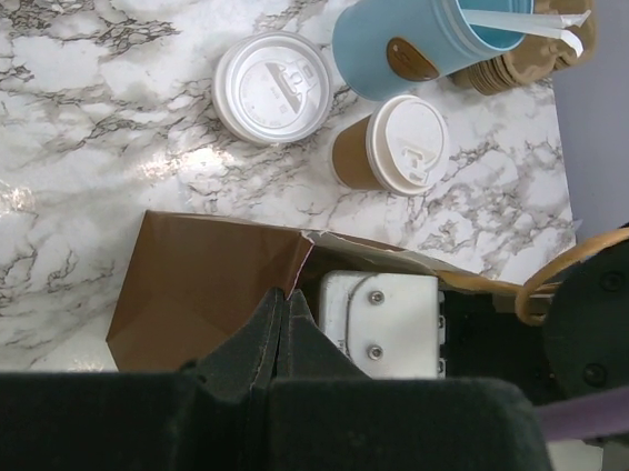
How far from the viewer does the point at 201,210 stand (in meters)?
0.388

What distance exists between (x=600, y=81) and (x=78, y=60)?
69.6 cm

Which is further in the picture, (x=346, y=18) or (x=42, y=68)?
(x=346, y=18)

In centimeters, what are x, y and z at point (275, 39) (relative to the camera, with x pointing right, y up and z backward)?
(-3.4, 16.7, -37.2)

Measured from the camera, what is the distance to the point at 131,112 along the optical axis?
13.99 inches

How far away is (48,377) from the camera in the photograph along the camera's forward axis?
3.3 centimetres

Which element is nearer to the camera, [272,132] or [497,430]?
[497,430]

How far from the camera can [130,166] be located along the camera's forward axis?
0.355 m

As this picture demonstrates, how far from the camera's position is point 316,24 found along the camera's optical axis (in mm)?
449

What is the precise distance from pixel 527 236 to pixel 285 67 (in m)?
0.446

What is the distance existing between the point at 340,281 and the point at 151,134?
0.886ft

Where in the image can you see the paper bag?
(200, 288)

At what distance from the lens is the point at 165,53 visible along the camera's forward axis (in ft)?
1.212

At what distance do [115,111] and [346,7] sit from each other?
10.64 inches

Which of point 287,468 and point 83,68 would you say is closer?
point 287,468

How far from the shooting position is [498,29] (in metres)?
0.390

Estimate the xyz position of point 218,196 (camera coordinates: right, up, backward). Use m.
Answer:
(-0.087, 0.036, -0.394)

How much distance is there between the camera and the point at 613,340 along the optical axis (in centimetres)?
12.0
